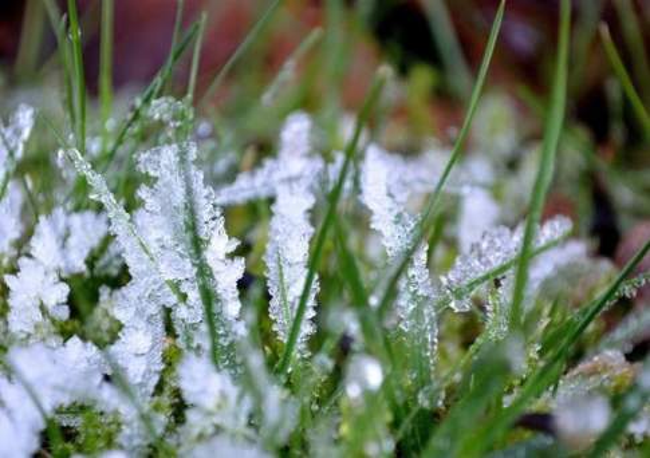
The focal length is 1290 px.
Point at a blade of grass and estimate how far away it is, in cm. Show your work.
Location: (331, 214)
Endpoints: (280, 372), (382, 67)
Size in pixels = sqrt((382 - 280)^2 + (372 - 67)^2) = 322 px
Real size: about 3.9 cm
Distance from the camera = focal length * real size / size in pixels = 1290 * 3.9 / 322 = 15.6 cm
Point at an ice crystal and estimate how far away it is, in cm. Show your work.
Location: (291, 237)
Endpoints: (296, 114), (299, 350)
Size in pixels = sqrt((299 - 296)^2 + (350 - 114)^2) = 236 px
Real size: about 3.3 cm
Distance from the camera = focal length * real size / size in pixels = 1290 * 3.3 / 236 = 18.0 cm
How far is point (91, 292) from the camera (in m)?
0.196
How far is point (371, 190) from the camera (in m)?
0.198
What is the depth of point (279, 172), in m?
0.222
